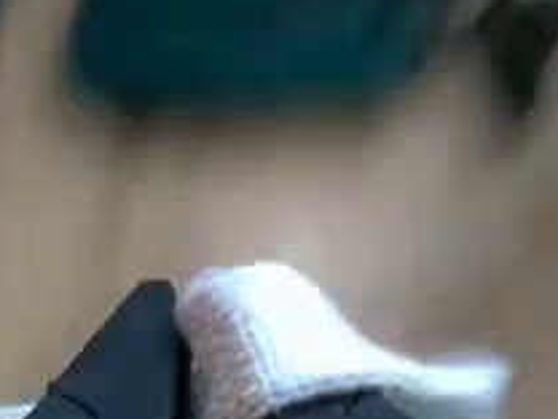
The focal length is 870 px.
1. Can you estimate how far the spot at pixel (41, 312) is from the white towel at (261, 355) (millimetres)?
It's about 507 mm.
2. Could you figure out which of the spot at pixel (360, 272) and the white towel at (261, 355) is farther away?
The spot at pixel (360, 272) is further away.
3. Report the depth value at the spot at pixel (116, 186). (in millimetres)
The depth is 594 mm.
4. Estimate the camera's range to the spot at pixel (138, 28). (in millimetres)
It's roughly 614 mm from the lens.
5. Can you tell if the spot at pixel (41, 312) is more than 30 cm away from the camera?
Yes.
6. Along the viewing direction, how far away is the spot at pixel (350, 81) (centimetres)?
Roughly 59.5 cm from the viewpoint.
